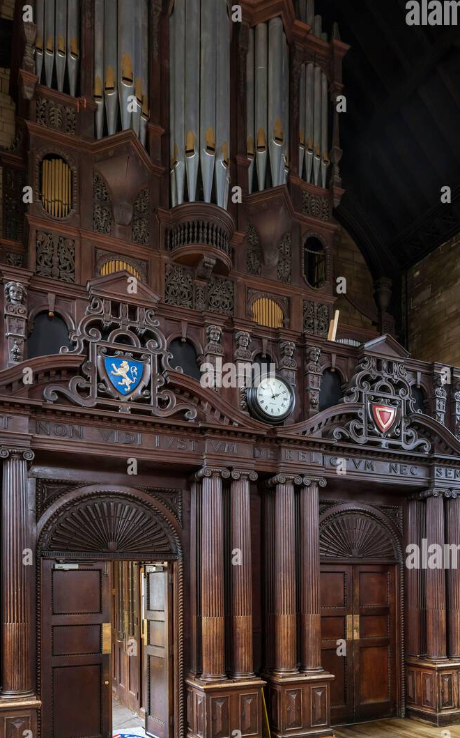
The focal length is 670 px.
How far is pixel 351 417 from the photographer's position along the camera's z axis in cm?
866

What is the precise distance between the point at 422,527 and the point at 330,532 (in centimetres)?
150

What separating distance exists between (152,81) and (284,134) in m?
1.87

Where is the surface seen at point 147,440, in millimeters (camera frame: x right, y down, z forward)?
(-875, 755, 7068)

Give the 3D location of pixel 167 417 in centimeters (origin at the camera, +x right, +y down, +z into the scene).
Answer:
(-67, 53, 722)

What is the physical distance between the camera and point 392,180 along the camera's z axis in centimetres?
1337

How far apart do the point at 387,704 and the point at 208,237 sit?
6632 mm

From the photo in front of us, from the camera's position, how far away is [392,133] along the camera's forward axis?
1297cm

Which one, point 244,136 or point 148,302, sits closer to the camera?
point 148,302

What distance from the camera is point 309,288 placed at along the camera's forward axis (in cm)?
953

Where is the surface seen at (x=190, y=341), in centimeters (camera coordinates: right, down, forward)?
(-45, -31, 774)

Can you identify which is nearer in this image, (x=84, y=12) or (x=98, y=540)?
(x=98, y=540)

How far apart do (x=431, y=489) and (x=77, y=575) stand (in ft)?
16.0

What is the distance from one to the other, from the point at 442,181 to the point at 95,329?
8374 mm

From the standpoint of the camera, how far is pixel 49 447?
655 centimetres

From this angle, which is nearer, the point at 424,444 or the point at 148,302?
the point at 148,302

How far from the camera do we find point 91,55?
8.53 m

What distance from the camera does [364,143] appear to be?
43.7 feet

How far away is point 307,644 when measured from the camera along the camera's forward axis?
7650 mm

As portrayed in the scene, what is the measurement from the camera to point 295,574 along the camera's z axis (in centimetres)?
778

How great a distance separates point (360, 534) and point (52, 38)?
734cm
